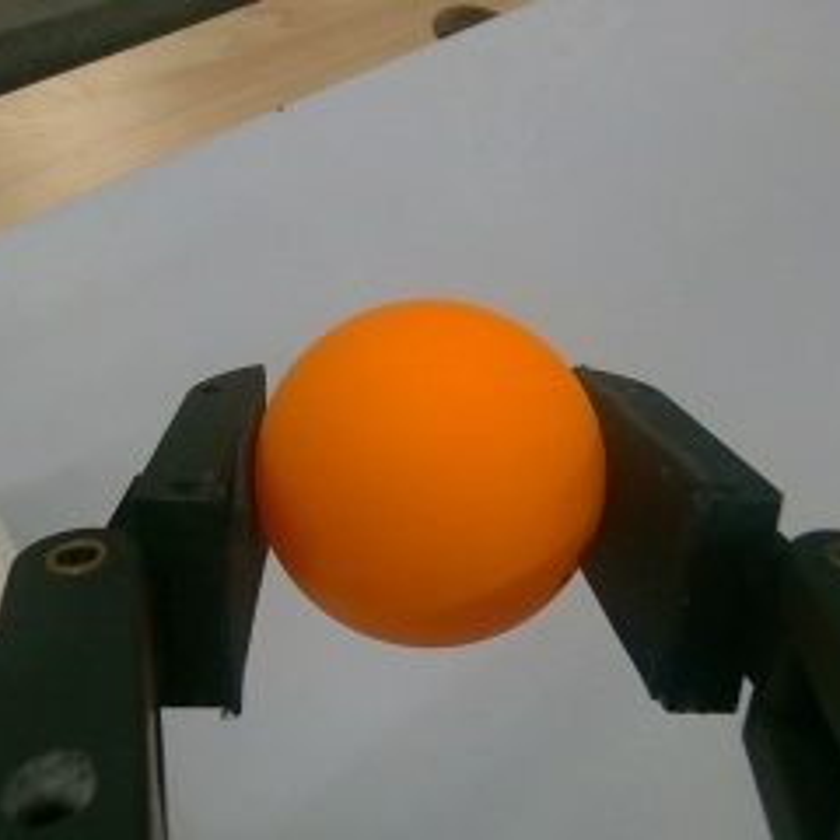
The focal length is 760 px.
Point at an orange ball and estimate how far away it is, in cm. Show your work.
Location: (428, 435)
Endpoints: (257, 474), (603, 474)
Size in pixels = 603 - 257 = 346 px
Actual size ≈ 4.1 cm
Distance = focal length · actual size / size in pixels = 760 · 4.1 / 346 = 9.0 cm
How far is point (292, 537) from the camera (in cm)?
8.9
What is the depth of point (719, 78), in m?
0.40
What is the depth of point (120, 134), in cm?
38.2
